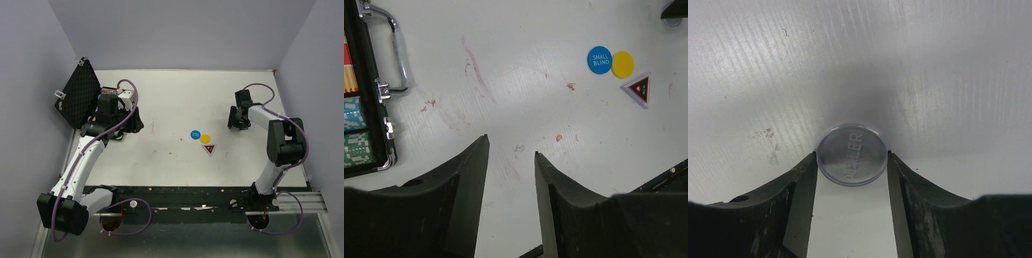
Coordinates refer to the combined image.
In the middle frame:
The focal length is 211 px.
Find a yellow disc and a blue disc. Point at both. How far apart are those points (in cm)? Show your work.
Yellow disc: at (623, 64), depth ≈ 39.2 cm
Blue disc: at (599, 60), depth ≈ 37.7 cm
Gap in the image plane ≈ 5.1 cm
Depth gap = 39.2 − 37.7 = 1.5 cm
Straight-line distance = √(gap in the image plane² + depth gap²) = √(5.1² + 1.5²) = 5.3 cm
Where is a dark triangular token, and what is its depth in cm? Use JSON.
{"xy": [639, 89], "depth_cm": 39.7}
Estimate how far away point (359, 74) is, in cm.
24.6
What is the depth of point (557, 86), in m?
0.359
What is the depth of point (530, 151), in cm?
34.8
